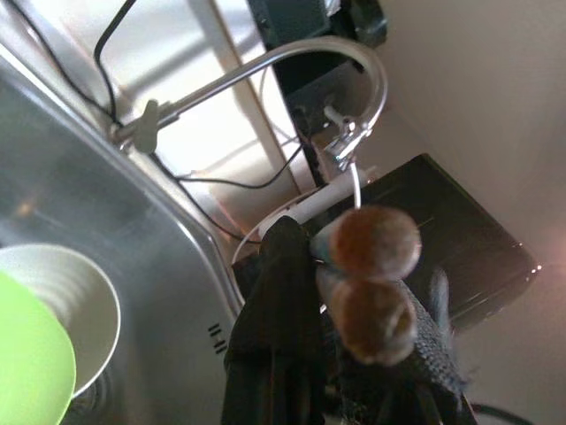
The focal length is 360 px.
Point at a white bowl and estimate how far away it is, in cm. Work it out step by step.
Pixel: (80, 310)
Edge pixels: (37, 243), (106, 364)
Apparent span = √((106 − 37)² + (364 − 243)²) = 139 px
Physical span ≈ 14.9 cm
Depth = focal length × physical span / apparent span = 360 × 14.9 / 139 = 38.6 cm
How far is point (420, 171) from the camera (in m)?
0.675
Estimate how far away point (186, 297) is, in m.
0.577
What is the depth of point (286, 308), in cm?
6.5
